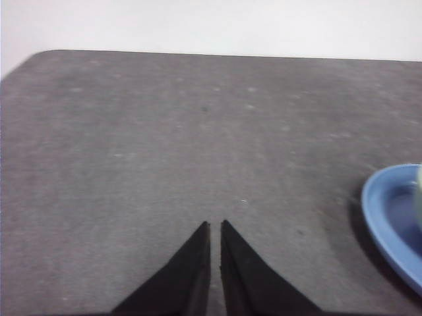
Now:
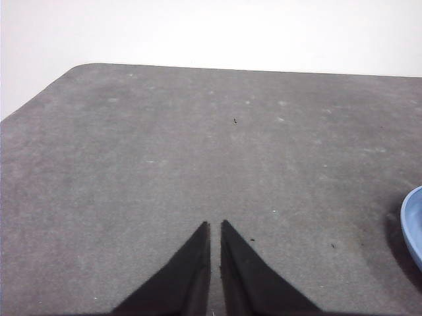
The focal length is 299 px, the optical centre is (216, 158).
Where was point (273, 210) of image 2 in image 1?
[243, 199]
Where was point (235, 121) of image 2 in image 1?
[204, 109]
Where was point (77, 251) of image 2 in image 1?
[43, 252]
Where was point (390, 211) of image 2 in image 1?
[353, 195]
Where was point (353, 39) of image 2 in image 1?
[320, 23]
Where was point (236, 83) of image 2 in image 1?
[206, 69]
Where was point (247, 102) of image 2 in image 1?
[216, 89]
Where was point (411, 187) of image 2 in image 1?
[373, 171]
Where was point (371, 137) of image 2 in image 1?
[337, 122]
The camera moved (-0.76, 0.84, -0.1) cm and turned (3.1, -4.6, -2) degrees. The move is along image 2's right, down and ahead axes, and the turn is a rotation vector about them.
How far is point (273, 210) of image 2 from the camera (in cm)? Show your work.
Match in image 1: (243, 199)
Lens distortion: small
With the camera's turn undone = (243, 199) rotated by (-3.1, 4.6, 2) degrees = (266, 218)
Shift in y = 218 - 210 = 8 px, too small to triangulate
Depth by eye ≈ 31.2 cm
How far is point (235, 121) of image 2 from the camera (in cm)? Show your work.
Match in image 1: (204, 109)
Lens distortion: small
With the camera's turn undone = (204, 109) rotated by (-3.1, 4.6, 2) degrees = (229, 126)
Shift in x = 229 - 235 = -6 px, too small to triangulate
Depth by eye ≈ 48.5 cm
